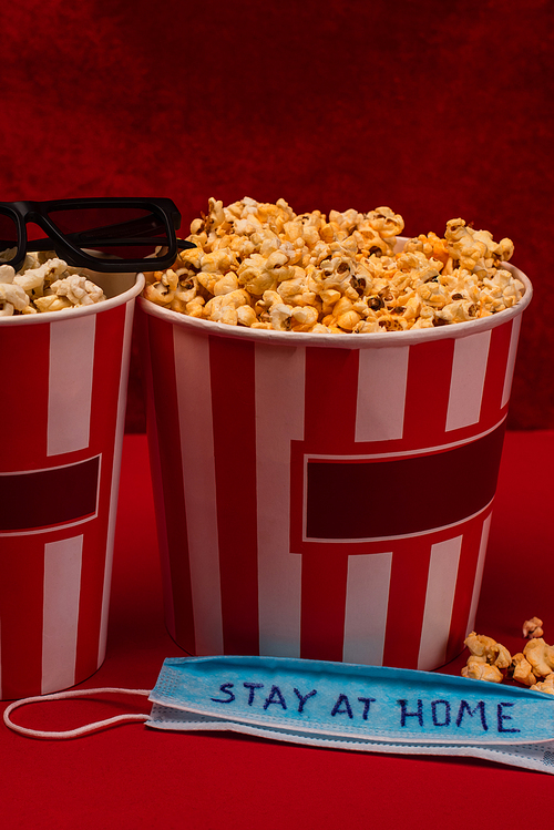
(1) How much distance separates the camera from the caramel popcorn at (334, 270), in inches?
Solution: 23.6 in.
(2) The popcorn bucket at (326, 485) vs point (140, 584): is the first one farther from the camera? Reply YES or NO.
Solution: NO.
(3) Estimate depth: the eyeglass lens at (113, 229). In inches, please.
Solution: 24.8 in.
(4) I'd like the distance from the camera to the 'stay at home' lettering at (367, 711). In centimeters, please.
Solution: 60.1 cm.
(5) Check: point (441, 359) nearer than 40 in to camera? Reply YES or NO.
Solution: YES.
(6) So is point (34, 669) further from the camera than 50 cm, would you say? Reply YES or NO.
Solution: YES.
